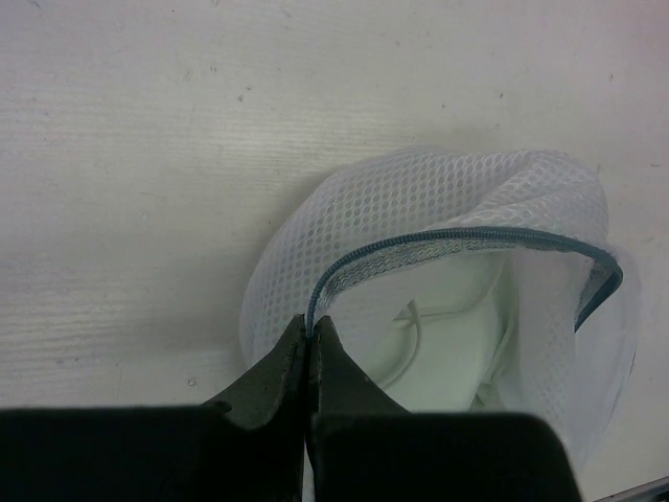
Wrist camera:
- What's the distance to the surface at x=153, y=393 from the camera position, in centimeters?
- 19.8cm.
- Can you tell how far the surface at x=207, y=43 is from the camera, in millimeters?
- 189mm.
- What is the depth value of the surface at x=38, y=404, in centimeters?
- 18.0cm.
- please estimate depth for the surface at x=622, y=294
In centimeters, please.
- 30.6cm.
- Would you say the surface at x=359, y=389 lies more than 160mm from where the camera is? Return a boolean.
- False
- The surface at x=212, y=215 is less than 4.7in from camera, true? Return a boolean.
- False
